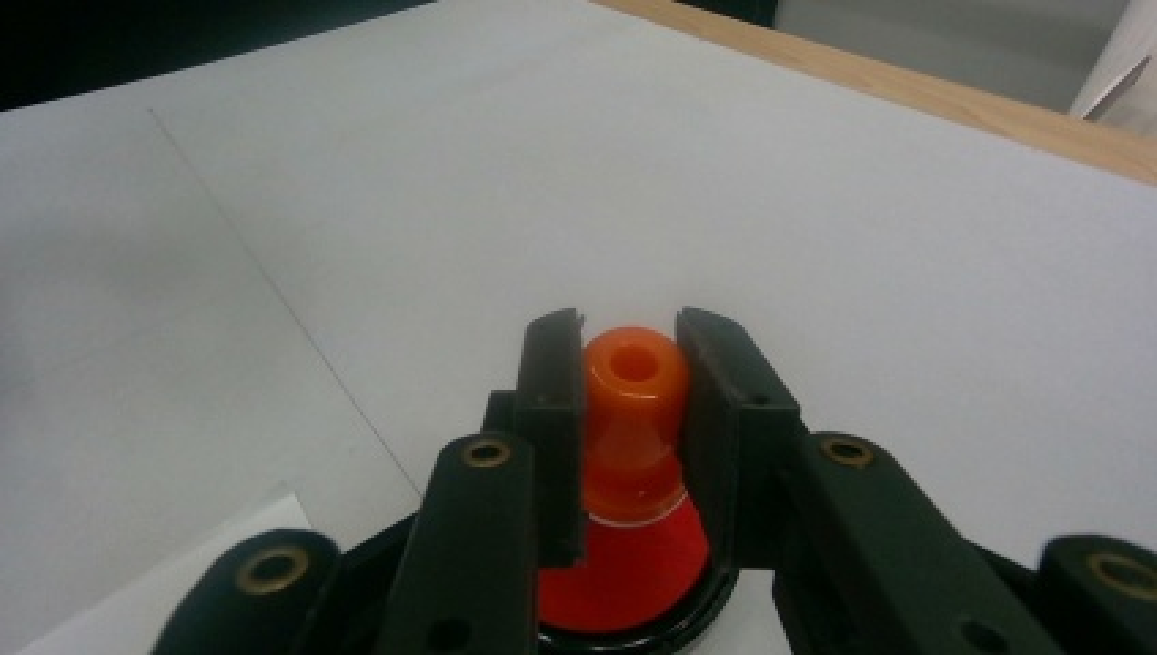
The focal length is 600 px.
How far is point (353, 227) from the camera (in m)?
0.24
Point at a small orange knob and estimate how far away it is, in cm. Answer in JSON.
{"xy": [637, 367], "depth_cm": 9.5}
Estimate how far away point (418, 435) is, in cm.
16.8
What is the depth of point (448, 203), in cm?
25.2
